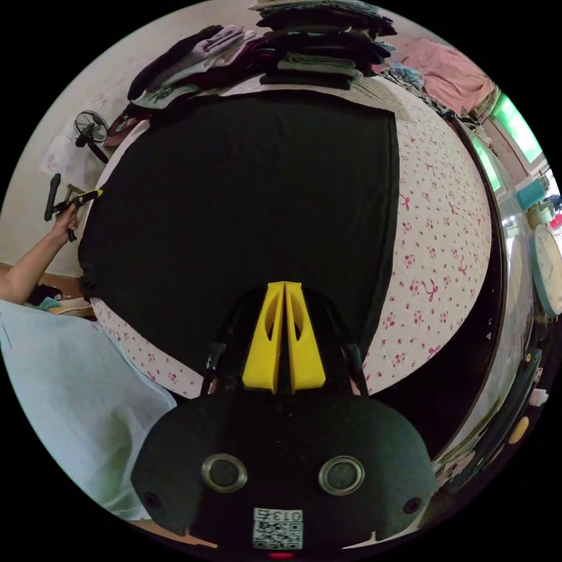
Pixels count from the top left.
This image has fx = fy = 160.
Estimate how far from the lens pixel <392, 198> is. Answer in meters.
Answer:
0.168 m.
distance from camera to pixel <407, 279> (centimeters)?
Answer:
15.9 cm.
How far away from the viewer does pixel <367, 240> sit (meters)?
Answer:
0.166 m.
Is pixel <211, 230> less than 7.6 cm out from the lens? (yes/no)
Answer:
No.
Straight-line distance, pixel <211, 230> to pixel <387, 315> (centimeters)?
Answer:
23.1 cm.
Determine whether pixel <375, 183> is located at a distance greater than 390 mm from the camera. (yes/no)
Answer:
No.
